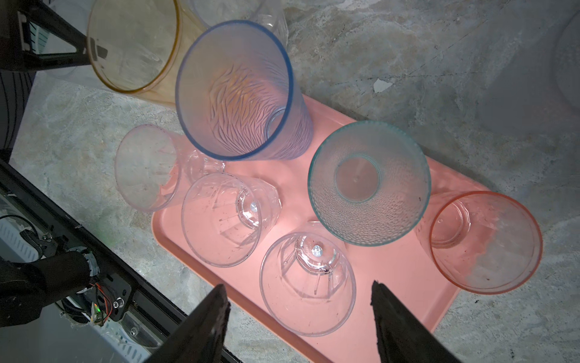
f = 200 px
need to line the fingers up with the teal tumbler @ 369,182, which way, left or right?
right

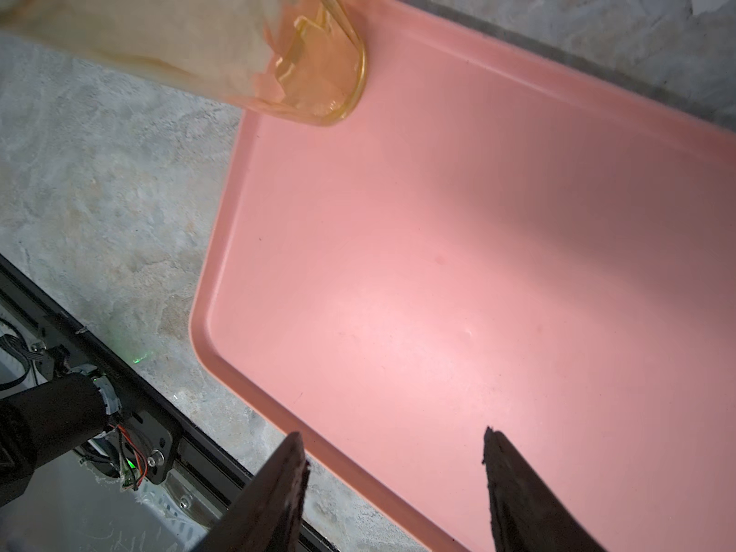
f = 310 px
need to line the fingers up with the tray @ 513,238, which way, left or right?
right

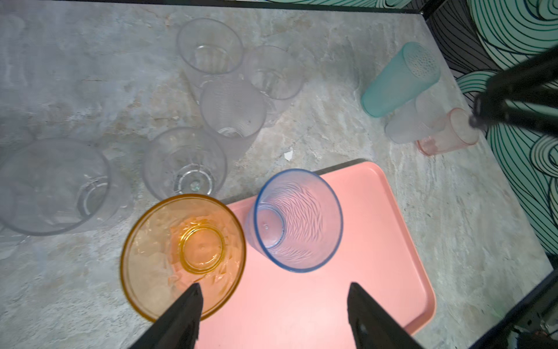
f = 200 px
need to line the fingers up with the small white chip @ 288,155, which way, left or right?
right

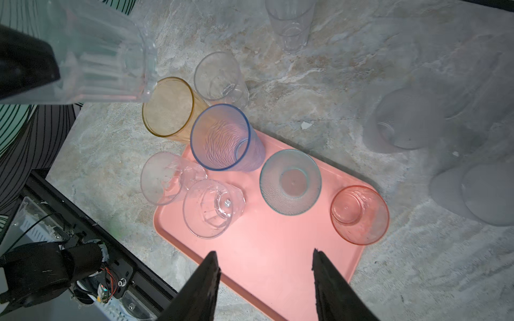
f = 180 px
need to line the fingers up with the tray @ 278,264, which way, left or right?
right

